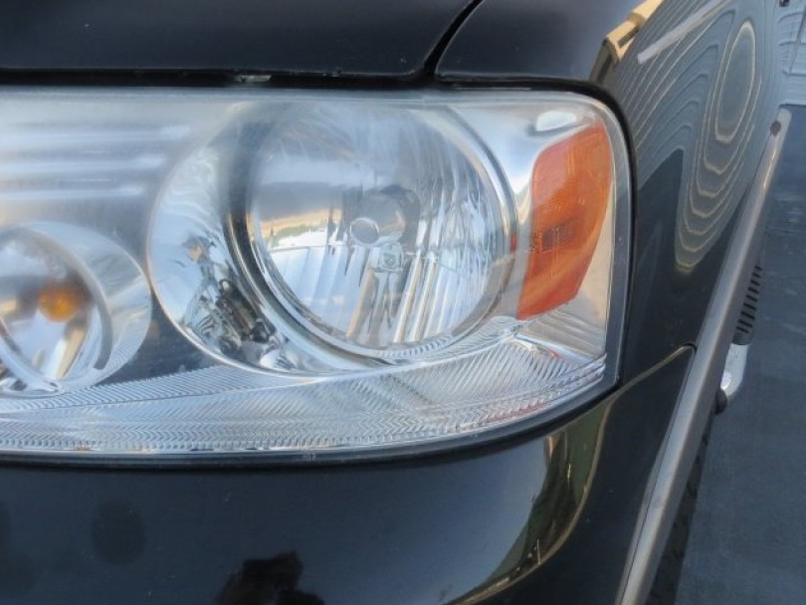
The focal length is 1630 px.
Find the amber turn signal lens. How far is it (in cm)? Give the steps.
Pixel: (566, 219)
Opposite edges: (542, 312), (589, 126)
Apparent size = sqrt((589 - 542)**2 + (312 - 126)**2) = 192 px
Physical size ~ 12.1 cm
Depth = focal length * physical size / apparent size = 1630 * 12.1 / 192 = 102.7 cm
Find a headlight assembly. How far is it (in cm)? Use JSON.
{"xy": [264, 273], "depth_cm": 102.7}
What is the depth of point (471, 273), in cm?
102.6
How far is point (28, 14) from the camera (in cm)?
100.8
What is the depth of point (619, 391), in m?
1.060
